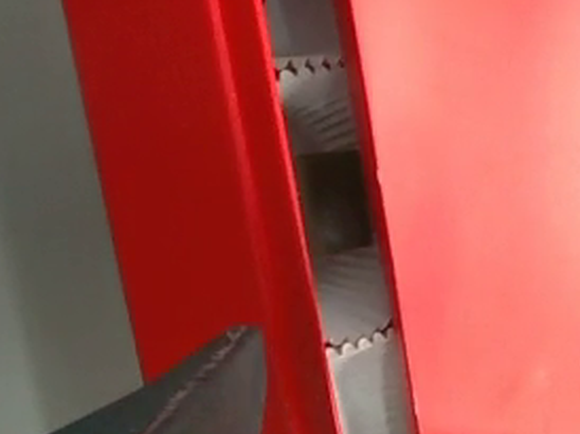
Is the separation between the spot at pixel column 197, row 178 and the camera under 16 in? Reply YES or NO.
YES
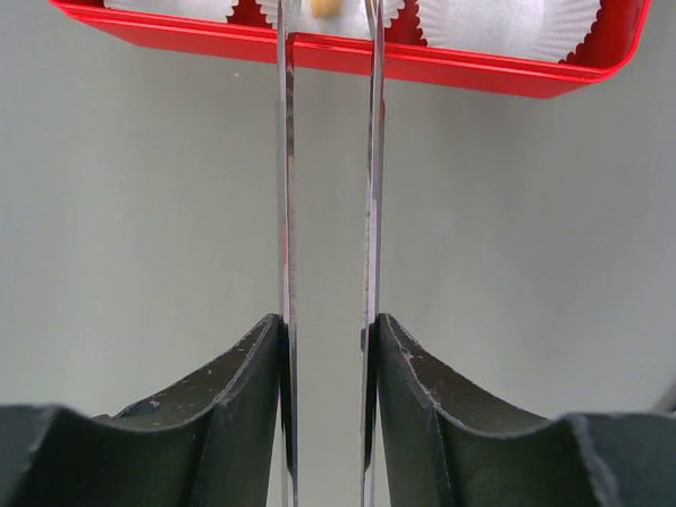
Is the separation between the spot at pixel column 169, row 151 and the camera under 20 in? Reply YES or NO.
YES
